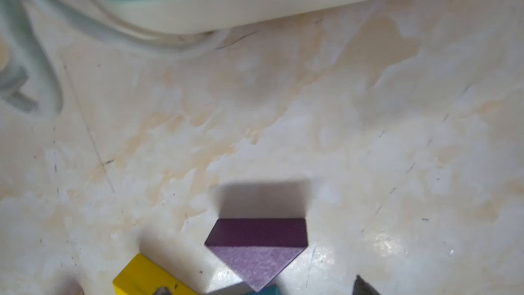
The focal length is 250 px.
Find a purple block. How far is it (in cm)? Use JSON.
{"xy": [257, 246], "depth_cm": 13.6}
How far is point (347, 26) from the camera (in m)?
0.13
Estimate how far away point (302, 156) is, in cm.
15.1
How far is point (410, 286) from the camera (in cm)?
16.3
